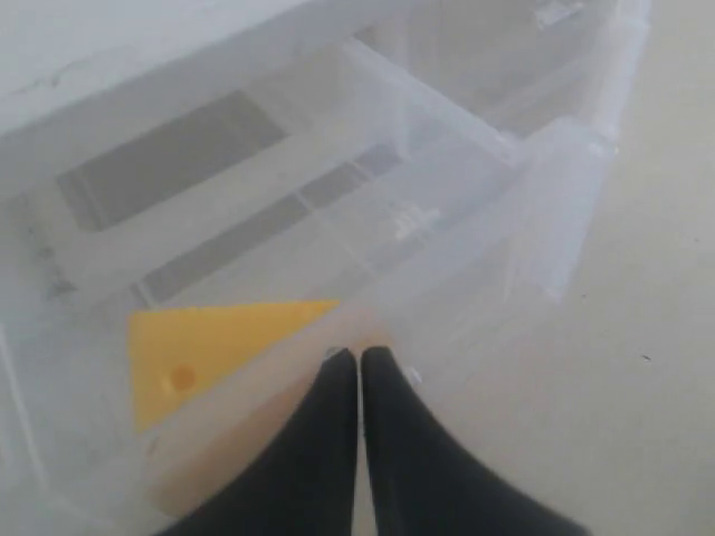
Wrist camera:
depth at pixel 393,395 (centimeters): 9.2
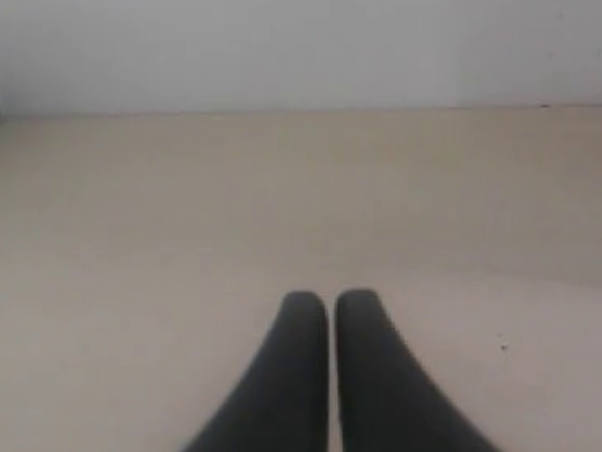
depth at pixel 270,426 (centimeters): 8.2
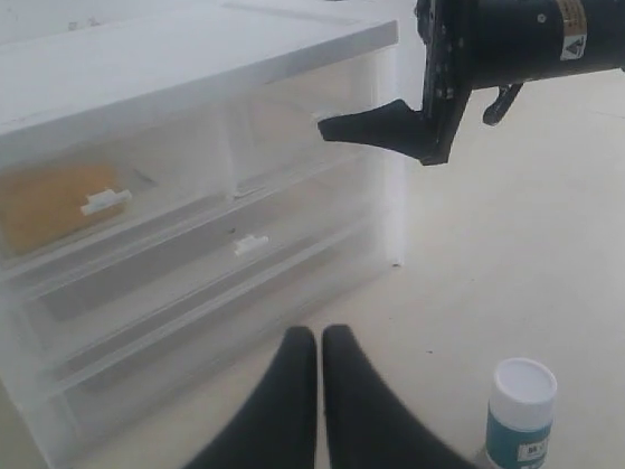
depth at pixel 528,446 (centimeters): 32.9
